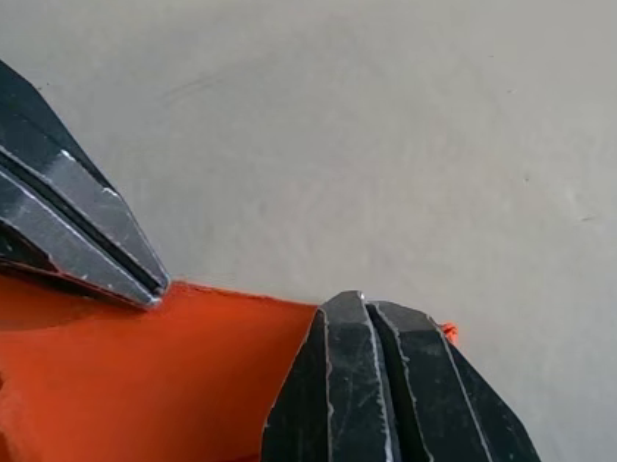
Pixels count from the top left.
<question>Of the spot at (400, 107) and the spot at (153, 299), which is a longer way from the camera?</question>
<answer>spot at (400, 107)</answer>
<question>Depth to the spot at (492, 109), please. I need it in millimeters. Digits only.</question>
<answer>151</answer>
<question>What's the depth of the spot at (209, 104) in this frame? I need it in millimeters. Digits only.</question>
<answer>150</answer>
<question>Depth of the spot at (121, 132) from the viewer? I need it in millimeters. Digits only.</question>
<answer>144</answer>
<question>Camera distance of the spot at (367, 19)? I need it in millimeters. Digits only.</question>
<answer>175</answer>
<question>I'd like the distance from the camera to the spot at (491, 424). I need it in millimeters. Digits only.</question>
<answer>65</answer>
